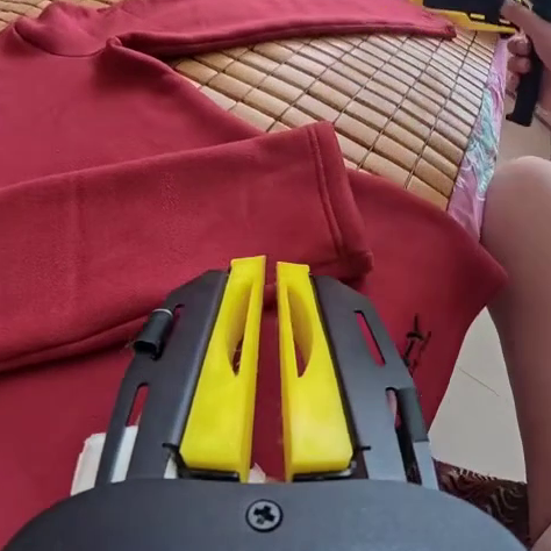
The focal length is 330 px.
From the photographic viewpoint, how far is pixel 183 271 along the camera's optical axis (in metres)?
0.181

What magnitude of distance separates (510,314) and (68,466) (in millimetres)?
345

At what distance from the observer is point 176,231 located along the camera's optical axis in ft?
0.625

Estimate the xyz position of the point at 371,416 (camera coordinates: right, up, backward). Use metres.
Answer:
(0.022, -0.032, -0.069)

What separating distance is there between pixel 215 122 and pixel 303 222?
106 mm

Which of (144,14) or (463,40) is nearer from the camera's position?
(144,14)

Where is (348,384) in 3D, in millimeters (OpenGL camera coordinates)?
(18, -26, -76)

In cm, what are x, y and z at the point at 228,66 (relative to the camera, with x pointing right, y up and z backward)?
(-4.4, 19.2, -26.4)

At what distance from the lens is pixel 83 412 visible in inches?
6.10

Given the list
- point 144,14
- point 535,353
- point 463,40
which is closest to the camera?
point 535,353

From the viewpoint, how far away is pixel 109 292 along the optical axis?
0.173m

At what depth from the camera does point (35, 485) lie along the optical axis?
0.136m

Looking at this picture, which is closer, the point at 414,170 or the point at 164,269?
the point at 164,269

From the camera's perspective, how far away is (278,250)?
0.616 feet

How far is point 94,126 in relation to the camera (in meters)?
0.216

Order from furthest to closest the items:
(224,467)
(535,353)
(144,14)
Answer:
(144,14), (535,353), (224,467)

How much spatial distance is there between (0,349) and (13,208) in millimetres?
100

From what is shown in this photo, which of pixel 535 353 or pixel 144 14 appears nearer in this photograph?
pixel 535 353

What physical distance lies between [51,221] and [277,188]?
0.151 metres

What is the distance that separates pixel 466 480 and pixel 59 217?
47.0 centimetres

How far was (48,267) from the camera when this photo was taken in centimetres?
17.7

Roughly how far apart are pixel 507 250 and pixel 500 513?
0.259 m

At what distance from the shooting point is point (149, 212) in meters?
0.193
